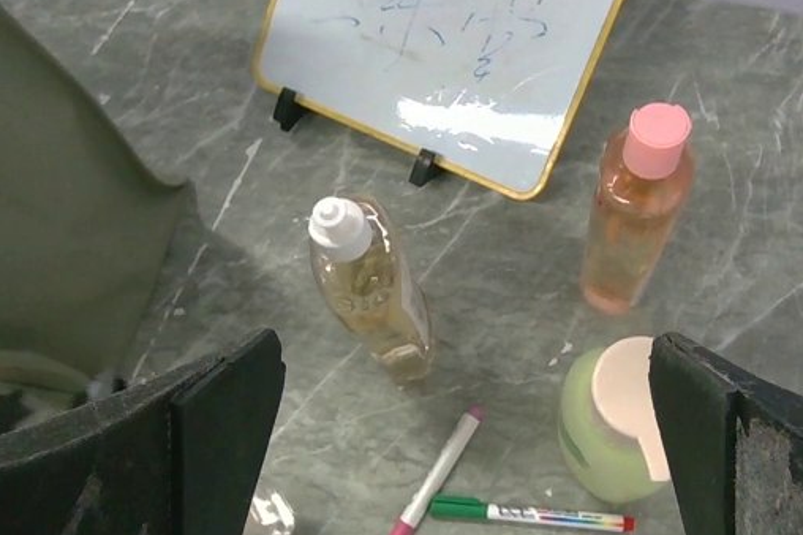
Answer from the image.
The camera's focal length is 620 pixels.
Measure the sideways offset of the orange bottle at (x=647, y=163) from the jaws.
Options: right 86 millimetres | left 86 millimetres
right 86 millimetres

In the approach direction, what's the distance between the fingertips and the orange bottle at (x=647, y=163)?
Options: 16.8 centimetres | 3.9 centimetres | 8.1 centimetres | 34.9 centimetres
16.8 centimetres

